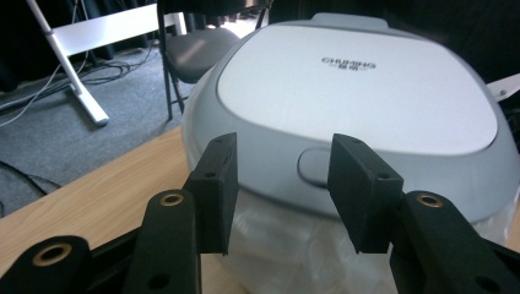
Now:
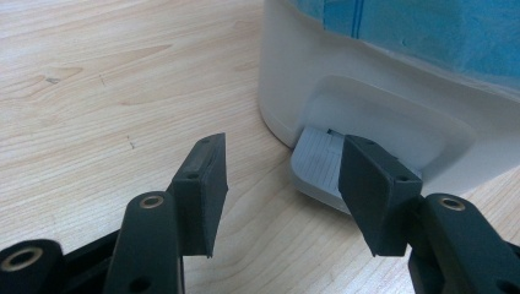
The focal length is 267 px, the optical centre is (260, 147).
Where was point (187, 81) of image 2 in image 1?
hidden
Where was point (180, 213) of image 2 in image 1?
on the gripper
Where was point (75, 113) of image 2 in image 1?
out of view
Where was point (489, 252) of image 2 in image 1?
on the gripper
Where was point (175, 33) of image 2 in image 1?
hidden
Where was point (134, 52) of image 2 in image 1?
hidden
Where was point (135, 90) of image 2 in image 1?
hidden
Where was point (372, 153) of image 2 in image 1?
on the gripper
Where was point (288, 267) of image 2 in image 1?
out of view
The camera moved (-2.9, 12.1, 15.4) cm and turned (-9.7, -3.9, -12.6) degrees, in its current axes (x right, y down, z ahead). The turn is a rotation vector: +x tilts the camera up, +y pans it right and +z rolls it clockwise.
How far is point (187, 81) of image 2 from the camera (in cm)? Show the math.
Match in image 1: hidden, so can't triangulate
Estimated depth ≈ 20.7 cm
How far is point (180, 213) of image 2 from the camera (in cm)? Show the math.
Match in image 1: it moves with the camera, so can't triangulate
Estimated depth ≈ 7.3 cm
